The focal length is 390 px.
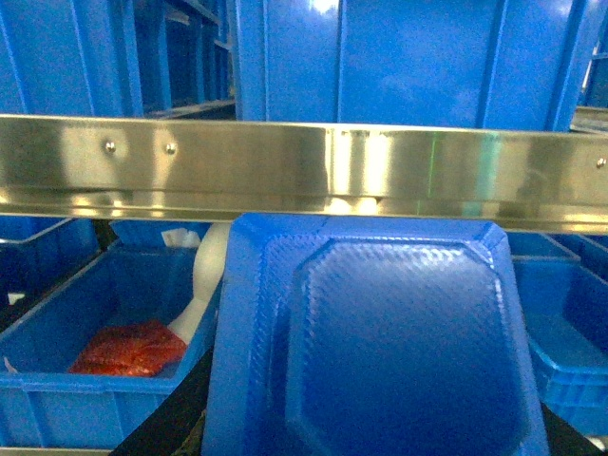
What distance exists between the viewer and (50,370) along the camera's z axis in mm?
772

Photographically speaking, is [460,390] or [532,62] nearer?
[460,390]

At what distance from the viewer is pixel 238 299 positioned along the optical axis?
0.064m

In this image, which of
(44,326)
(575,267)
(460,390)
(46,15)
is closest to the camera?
(460,390)

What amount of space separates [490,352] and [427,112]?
0.338 meters

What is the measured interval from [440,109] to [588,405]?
653mm

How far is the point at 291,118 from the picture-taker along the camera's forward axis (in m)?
0.362

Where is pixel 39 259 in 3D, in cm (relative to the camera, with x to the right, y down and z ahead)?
(-78.3, 6.5, 109.4)

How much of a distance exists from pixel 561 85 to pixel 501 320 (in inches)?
14.74

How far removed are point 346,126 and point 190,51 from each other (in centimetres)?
45.3

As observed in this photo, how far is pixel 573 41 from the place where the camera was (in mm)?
330

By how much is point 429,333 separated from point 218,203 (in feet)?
1.059

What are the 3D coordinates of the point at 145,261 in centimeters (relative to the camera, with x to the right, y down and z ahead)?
(-44.5, 6.5, 102.1)

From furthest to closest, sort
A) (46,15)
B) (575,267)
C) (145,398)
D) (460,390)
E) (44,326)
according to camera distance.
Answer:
(575,267), (44,326), (145,398), (46,15), (460,390)

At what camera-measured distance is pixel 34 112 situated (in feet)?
1.161

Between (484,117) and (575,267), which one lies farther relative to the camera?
(575,267)

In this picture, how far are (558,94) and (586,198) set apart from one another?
10.3cm

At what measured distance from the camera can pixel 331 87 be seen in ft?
1.145

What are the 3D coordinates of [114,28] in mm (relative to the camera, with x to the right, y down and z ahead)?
(-181, -190, 348)

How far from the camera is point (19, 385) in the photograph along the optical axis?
1.881 feet

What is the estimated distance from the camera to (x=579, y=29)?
1.066 ft

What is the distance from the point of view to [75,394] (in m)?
0.589

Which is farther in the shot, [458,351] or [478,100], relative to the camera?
[478,100]
